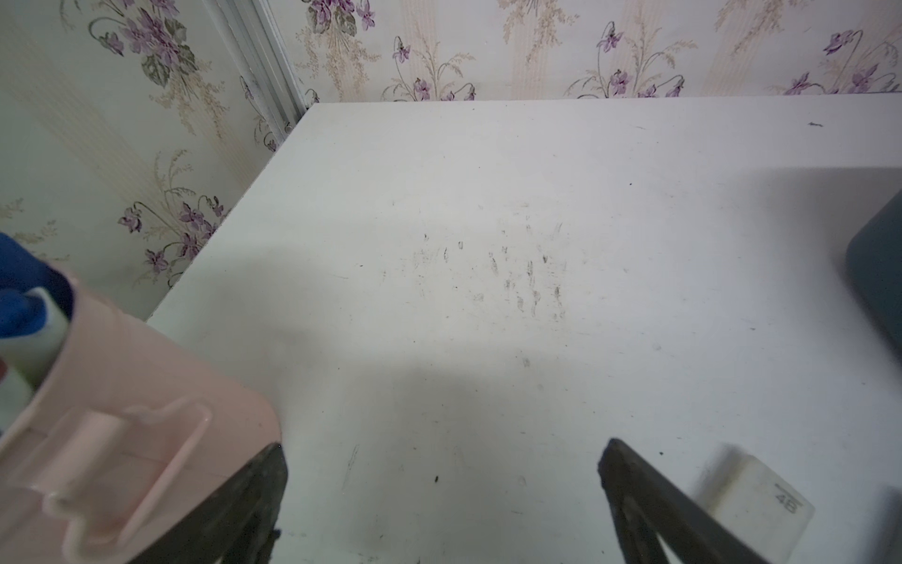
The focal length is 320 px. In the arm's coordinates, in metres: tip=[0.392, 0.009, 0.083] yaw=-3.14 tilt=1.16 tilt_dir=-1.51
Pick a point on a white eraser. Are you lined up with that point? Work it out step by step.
White eraser: pixel (754, 502)
Going straight down, the gripper lands at: (465, 494)
Error right in the picture ≈ 0.127 m
Error up in the picture ≈ -0.004 m
Picture right, in the arm's axes = (cos(yaw), sin(yaw)) = (cos(-3.14), sin(-3.14)) = (-1.000, -0.002)
Picture up, in the arm's axes = (-sin(yaw), cos(yaw)) = (0.002, -1.000)
Move = error right · picture right + error up · picture up = 0.127 · (-1.000, -0.002) + (-0.004) · (0.002, -1.000) = (-0.127, 0.004) m
Goal = tip + move = (0.392, 0.009) + (-0.127, 0.004) = (0.265, 0.013) m
Length of the move = √((-0.127)² + 0.004²) = 0.127 m
Lined up (within 0.02 m)? 0.127 ≥ 0.02, so no
